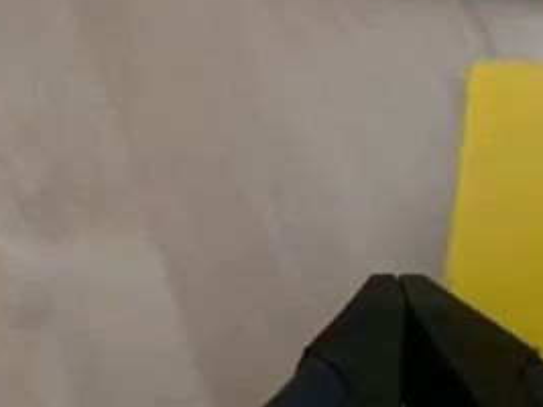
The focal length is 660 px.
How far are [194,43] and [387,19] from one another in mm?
52

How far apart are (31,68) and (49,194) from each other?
3.7cm

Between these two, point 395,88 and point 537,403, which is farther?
point 395,88

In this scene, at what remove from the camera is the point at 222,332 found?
0.551 ft

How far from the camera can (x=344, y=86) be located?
0.539 ft

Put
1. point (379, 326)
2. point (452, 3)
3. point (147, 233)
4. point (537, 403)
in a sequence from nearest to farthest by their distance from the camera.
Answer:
point (537, 403)
point (379, 326)
point (452, 3)
point (147, 233)

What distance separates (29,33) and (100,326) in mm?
87

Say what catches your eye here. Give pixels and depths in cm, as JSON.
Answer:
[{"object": "yellow block", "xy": [517, 202], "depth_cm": 13.5}]

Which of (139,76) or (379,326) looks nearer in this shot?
(379,326)

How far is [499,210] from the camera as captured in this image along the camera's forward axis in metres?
0.136

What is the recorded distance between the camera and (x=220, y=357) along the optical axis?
0.550ft

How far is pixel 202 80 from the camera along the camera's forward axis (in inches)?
6.97

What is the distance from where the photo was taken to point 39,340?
18.5 cm

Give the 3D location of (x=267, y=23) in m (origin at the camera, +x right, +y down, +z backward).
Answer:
(-0.001, -0.047, -0.173)

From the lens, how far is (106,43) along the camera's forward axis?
0.615 ft

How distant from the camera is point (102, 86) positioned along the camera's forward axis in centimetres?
18.6

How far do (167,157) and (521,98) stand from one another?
9.2cm

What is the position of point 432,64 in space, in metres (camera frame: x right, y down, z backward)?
(0.040, -0.034, -0.158)
